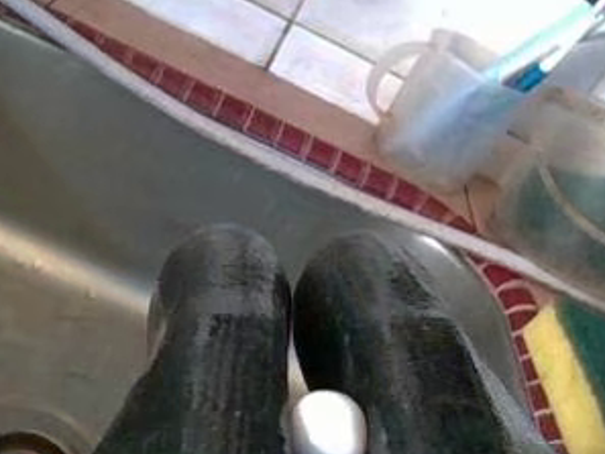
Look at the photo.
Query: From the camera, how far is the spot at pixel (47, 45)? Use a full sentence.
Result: Measured from the camera, the spot at pixel (47, 45) is 43.1 cm away.
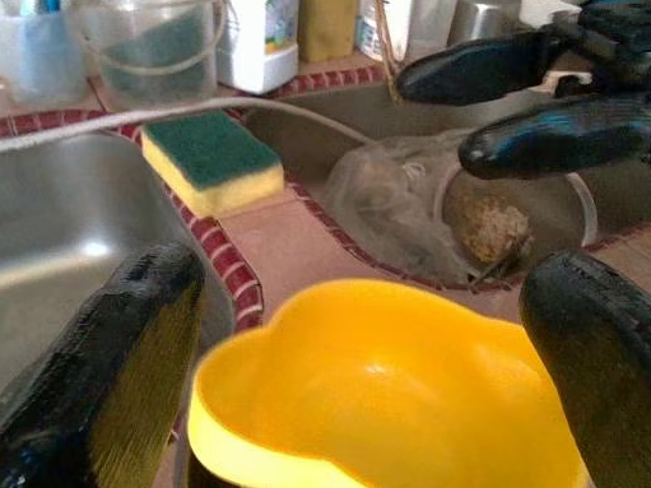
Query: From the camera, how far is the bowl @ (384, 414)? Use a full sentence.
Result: Measured from the camera, the bowl @ (384, 414) is 21.0 cm away.
